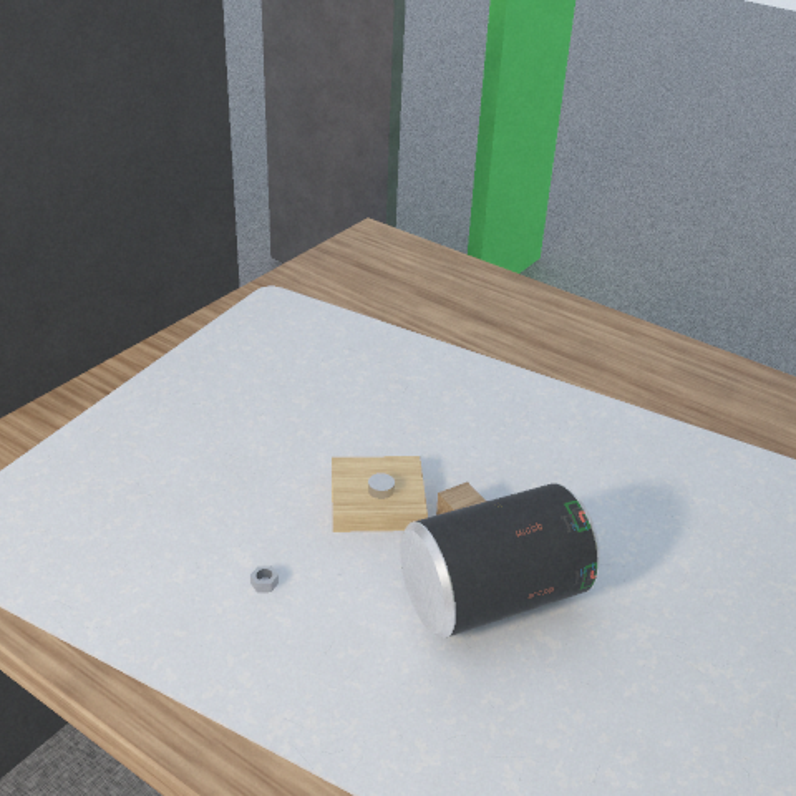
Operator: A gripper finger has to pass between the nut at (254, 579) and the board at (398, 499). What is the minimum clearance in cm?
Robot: ~5.7 cm
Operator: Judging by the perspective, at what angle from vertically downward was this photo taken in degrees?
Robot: ~54 degrees
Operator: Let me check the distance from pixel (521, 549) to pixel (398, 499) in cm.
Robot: ~13.2 cm
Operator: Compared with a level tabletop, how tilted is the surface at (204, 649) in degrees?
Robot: ~0 degrees
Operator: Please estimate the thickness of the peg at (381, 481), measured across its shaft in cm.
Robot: ~1.9 cm
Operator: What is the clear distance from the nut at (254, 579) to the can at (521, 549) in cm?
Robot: ~8.2 cm
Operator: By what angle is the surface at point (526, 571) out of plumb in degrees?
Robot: ~30 degrees
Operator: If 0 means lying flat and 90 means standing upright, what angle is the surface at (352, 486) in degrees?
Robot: ~0 degrees
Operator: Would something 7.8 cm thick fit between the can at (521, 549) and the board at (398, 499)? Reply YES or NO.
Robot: NO
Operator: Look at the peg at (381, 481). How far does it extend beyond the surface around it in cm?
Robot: ~0.8 cm
